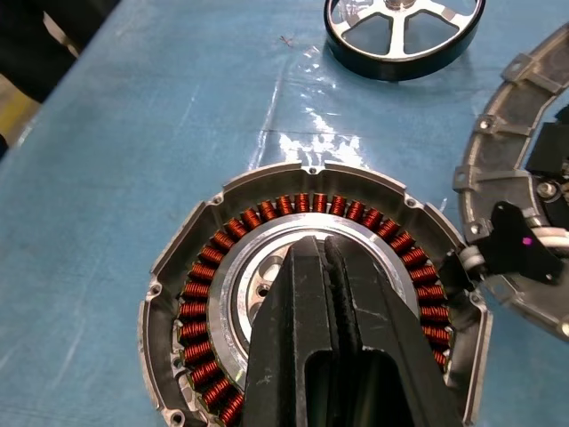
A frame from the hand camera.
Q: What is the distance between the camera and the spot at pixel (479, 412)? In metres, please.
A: The camera is 0.109 m from the spot at pixel (479, 412).
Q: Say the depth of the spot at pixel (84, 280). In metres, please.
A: Depth: 0.142 m.
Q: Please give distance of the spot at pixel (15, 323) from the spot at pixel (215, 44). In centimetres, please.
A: Approximately 18.2 cm.
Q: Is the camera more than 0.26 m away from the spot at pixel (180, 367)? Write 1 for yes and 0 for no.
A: 0
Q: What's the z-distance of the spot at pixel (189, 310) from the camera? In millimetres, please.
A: I'd say 115 mm.
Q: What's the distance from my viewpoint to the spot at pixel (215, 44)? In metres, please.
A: Roughly 0.217 m from the viewpoint.
